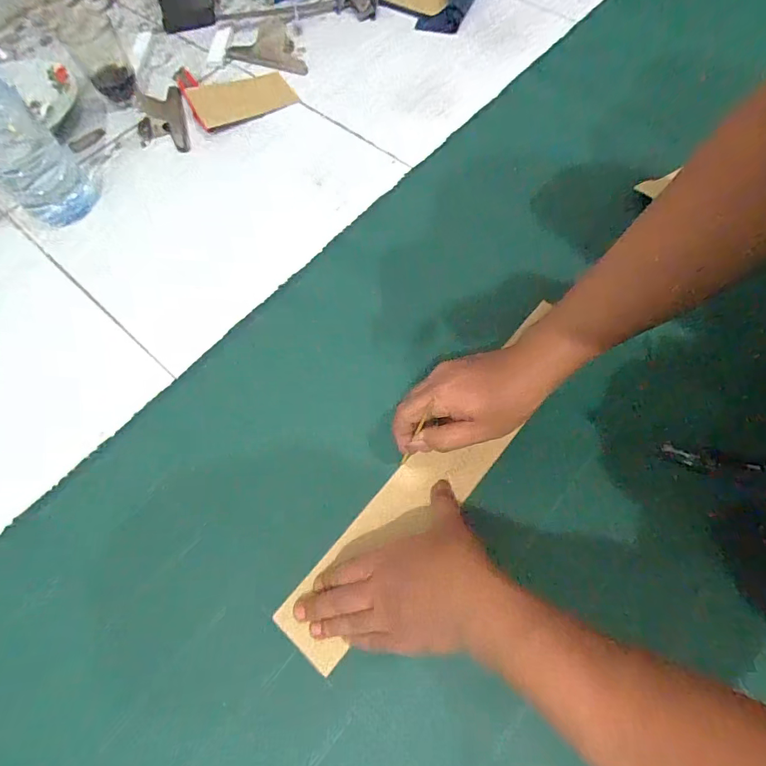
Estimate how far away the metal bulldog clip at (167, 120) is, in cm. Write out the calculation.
Endpoints: (178, 87), (178, 151)
Actual span ≈ 8.8 cm
Span in pixels = 151 − 87 = 64 px
Focal length ≈ 440 px
Distance from the camera = focal length × actual span / span in pixels = 440 × 8.8 / 64 = 60.5 cm
